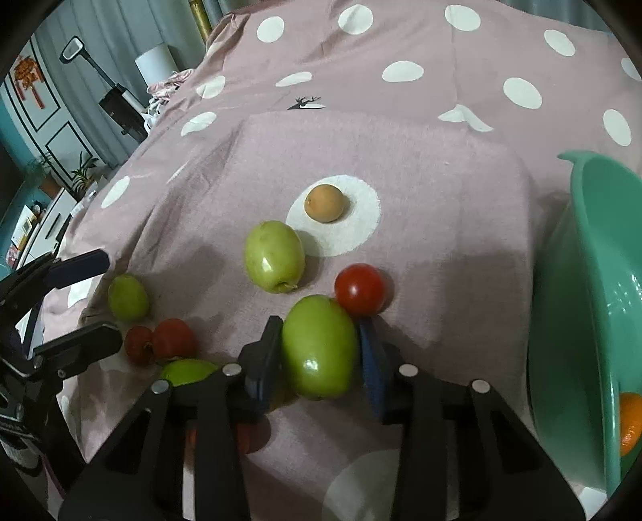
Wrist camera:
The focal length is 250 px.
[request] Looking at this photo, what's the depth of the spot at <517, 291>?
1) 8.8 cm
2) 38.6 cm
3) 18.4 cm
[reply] 1
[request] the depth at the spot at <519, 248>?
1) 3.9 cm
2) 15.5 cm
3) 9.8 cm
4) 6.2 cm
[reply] 3
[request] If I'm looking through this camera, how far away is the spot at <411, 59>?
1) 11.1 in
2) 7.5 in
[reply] 1
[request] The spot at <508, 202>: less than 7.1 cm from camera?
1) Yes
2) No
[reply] 2
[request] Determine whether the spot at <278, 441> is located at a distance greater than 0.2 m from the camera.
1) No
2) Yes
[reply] 1
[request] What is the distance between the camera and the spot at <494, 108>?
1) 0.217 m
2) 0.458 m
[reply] 1
